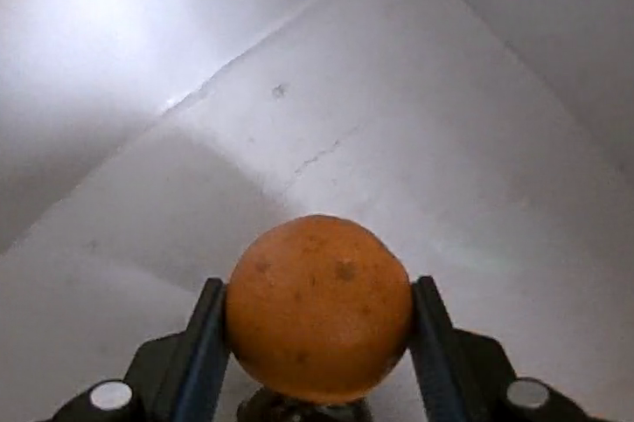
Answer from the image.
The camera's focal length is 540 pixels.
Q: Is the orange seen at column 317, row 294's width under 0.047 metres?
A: Yes.
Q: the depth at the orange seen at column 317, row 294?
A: Approximately 0.098 metres.
